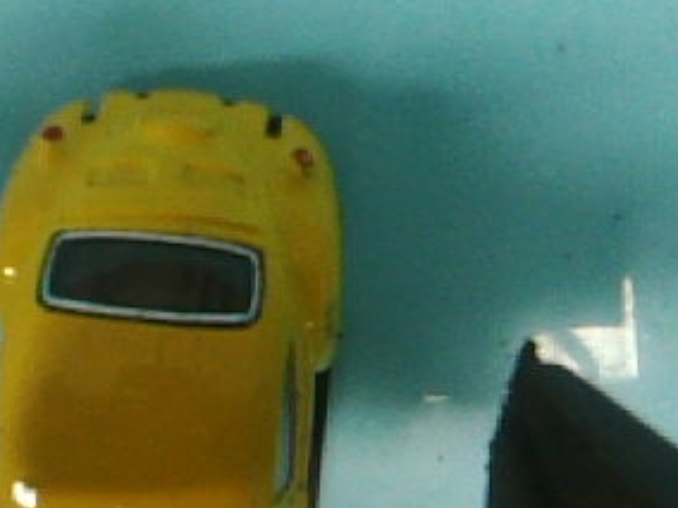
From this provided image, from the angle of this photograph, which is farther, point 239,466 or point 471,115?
point 471,115

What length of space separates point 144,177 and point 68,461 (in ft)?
0.10

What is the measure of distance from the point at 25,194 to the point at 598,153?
0.08 m

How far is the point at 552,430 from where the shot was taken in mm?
106

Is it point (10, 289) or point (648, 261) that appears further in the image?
point (648, 261)

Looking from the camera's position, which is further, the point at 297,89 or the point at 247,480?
the point at 297,89

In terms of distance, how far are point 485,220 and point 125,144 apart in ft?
0.18

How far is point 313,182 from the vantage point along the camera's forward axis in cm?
14.2

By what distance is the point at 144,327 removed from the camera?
12.2cm

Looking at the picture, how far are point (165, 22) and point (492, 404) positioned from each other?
70 mm

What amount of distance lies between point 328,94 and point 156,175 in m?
0.04

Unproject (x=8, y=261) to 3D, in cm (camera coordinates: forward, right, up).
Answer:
(13.1, -3.8, -0.1)

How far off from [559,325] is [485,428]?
1.8 centimetres

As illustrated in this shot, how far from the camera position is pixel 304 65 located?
0.523 ft

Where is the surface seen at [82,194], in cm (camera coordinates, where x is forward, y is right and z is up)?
(12.8, -2.9, 0.7)

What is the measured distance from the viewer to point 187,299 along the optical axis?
12.3 centimetres

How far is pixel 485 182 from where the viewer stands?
163 mm

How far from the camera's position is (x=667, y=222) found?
6.46 inches

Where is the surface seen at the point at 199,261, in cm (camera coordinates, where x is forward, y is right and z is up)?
(12.5, -1.5, -0.1)

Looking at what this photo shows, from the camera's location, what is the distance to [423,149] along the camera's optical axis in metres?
0.16

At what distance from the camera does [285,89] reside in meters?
0.16
